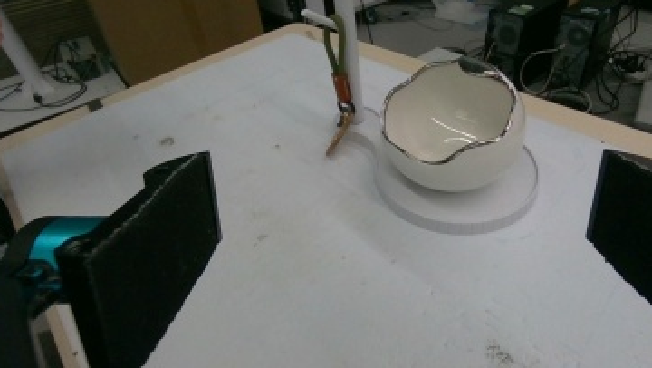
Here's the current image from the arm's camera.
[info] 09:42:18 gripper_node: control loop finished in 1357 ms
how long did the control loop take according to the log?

the log says the control loop took 1357 ms.

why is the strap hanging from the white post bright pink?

it isn't pink, the strap hanging from the post is green with a brownish-orange part.

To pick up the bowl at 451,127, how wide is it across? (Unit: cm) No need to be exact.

13

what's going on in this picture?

a white bowl with a wavy silvery rim sits on a stand on a white tabletop, next to a post with a green strap hanging from it, with black gripper jaws at both sides and computer gear in the background.

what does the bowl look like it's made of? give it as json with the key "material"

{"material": "glazed ceramic"}

